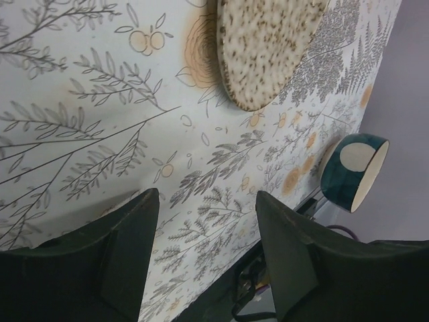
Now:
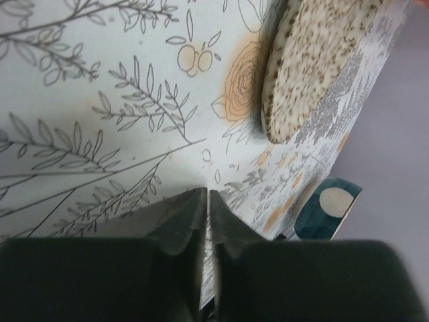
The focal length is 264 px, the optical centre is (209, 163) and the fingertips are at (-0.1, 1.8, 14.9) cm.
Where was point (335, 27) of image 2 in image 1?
out of view
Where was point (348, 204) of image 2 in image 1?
[370, 157]
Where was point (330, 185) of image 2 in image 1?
[351, 141]
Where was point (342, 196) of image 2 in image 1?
[364, 150]
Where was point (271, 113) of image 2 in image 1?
[231, 83]
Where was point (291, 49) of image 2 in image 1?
[241, 18]
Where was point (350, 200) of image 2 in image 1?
[372, 153]
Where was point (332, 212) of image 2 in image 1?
[354, 167]
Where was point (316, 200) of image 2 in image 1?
[337, 158]
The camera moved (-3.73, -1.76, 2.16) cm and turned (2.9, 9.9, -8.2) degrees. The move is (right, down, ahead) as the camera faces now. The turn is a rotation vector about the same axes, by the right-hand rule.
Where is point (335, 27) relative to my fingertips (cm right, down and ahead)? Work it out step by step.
Match in image 1: out of view, so can't triangulate
Estimated depth: about 17.0 cm
Right of the camera: about 8.3 cm
Down from the camera: about -8.9 cm
From the fingertips = (right, down, depth) - fingertips = (8.3, -8.9, 17.0) - (-0.1, 1.8, 14.9) = (8.4, -10.7, 2.1) cm
Between the fingers? no
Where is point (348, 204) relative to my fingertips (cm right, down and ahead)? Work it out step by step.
Match in image 1: (370, 157)
Lens distortion: small
Without the rotation = (370, 157) rotated by (-2.9, -9.9, 8.2) degrees = (312, 188)
Shift in x = 312 - 348 = -36 px
Pixels from centre = 312 - 209 = 103 px
Depth = (focal length * move right - pixels from centre * move ahead) / shift = (264 * (-3.73) - 103 * 2.16) / (-36) = (-984.72 - 222.48) / (-36) = -1207.2 / (-36) = 33.5 cm
Right of the camera: about 17.8 cm
Down from the camera: about 5.2 cm
From the fingertips = (right, down, depth) - fingertips = (17.8, 5.2, 33.5) - (-0.1, 1.8, 14.9) = (17.9, 3.4, 18.6) cm
Between the fingers? no
